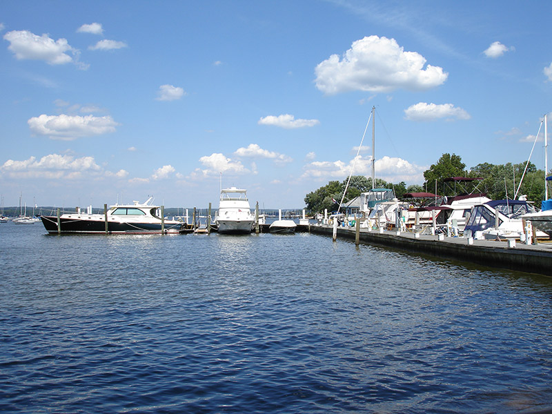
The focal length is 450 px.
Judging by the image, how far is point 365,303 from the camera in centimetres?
1559

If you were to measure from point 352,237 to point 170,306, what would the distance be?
34507mm

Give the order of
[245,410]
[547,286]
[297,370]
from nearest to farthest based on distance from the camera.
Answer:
[245,410] → [297,370] → [547,286]

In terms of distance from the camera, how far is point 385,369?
30.1 ft

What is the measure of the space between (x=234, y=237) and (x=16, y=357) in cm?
4257

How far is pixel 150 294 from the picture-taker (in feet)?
57.4

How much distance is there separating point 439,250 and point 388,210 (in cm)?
2341

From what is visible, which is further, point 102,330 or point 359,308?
point 359,308

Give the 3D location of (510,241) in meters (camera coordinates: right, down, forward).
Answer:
(11.61, 1.69, 22.36)

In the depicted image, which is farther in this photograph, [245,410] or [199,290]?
[199,290]

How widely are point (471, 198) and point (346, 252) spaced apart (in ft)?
48.0

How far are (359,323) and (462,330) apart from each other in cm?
272

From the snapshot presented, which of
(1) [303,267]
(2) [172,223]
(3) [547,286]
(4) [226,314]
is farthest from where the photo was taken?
(2) [172,223]

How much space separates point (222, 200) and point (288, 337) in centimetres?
4522

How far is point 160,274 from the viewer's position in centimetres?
2339

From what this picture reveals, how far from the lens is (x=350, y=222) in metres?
59.5

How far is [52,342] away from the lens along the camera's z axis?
1129 cm

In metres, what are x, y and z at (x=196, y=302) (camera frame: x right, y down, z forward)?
(-2.82, 3.41, 16.08)

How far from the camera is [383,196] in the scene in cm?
5797

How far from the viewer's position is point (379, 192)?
58.7 m

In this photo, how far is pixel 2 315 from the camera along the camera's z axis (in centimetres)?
1402

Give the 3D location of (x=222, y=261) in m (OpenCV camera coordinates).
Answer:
(-3.48, 3.57, 29.34)
